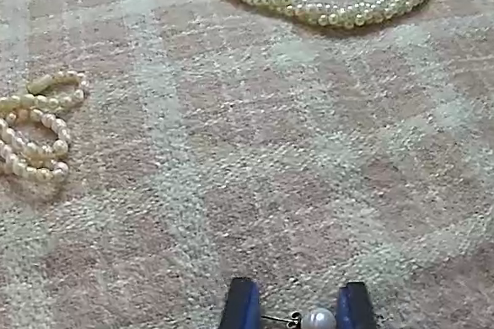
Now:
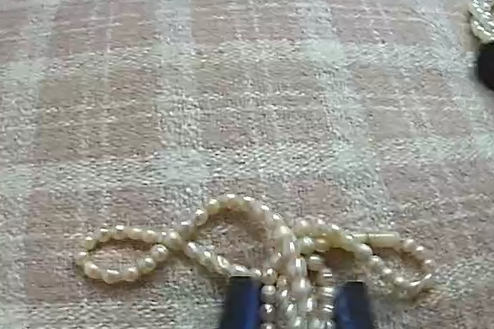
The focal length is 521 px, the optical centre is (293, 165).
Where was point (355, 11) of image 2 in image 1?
out of view
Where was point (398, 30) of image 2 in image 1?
out of view
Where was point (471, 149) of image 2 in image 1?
[110, 12]
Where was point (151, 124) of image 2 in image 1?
out of view
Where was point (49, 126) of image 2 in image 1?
out of view
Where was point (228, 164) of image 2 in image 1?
out of view
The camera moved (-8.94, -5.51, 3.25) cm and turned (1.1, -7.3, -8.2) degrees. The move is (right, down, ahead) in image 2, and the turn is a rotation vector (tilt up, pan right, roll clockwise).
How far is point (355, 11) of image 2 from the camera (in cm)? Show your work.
Same point in image 1: out of view, so can't triangulate
Depth by eye ≈ 18.1 cm
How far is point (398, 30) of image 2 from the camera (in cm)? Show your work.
Same point in image 1: out of view, so can't triangulate
Depth by eye ≈ 17.8 cm
